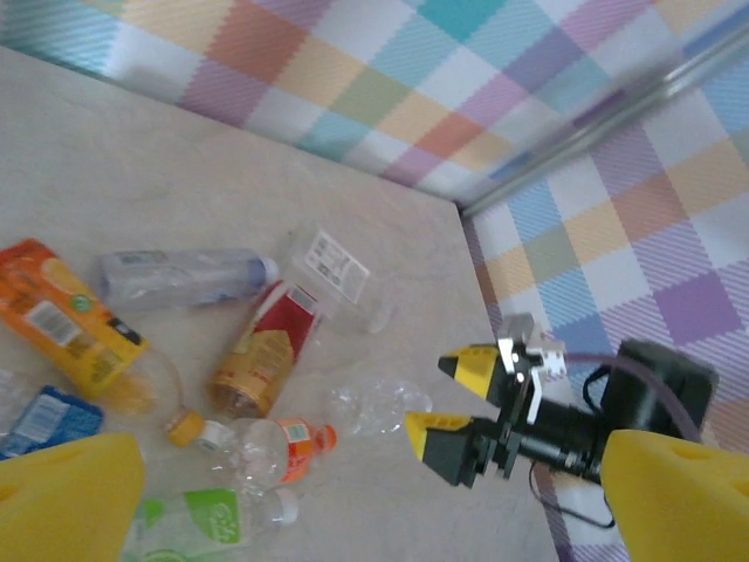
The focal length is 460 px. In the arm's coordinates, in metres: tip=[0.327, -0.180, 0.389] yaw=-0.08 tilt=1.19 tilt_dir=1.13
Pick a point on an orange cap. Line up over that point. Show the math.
Orange cap: pixel (185, 430)
Where the gripper would land: (27, 555)
Gap right in the image: about 0.074 m
Gap up in the image: about 0.090 m
Image right, in the arm's axes = (cos(yaw), sin(yaw)) = (cos(-0.08), sin(-0.08)) = (0.997, -0.080)
Image up, in the arm's axes = (-sin(yaw), cos(yaw)) = (0.080, 0.997)
Move = gap right * image right + gap up * image up = 0.074 * (0.997, -0.080) + 0.090 * (0.080, 0.997) = (0.081, 0.084) m
Target = tip + move = (0.327, -0.180) + (0.081, 0.084) = (0.408, -0.096) m
Length of the move = sqrt(0.081^2 + 0.084^2) = 0.117 m
Already lined up (within 0.02 m)? 0.117 >= 0.02, so no
